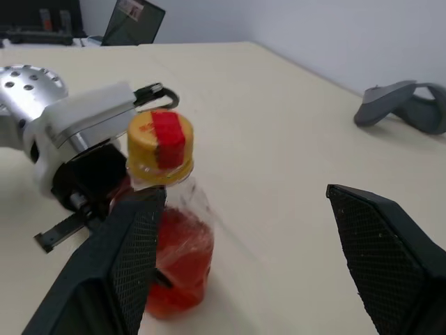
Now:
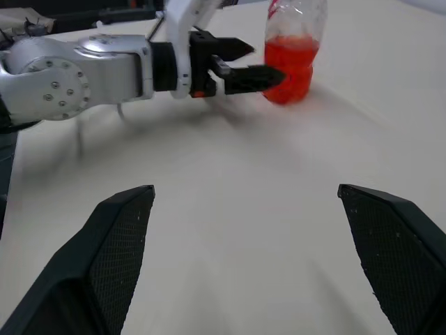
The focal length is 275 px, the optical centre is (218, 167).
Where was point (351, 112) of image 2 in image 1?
[243, 138]
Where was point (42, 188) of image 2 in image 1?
out of view
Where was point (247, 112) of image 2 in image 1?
hidden
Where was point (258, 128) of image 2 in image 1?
hidden
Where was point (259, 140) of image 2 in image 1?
hidden
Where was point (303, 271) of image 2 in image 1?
hidden
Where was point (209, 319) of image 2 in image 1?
hidden
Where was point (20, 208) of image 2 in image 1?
out of view
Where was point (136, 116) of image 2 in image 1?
hidden
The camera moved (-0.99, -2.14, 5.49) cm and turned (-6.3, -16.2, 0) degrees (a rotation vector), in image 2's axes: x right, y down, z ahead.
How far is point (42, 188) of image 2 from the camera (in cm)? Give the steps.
In image 1: out of view, so can't triangulate
Depth ≈ 27.7 cm
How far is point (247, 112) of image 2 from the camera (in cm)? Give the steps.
In image 1: hidden, so can't triangulate
Depth ≈ 34.6 cm
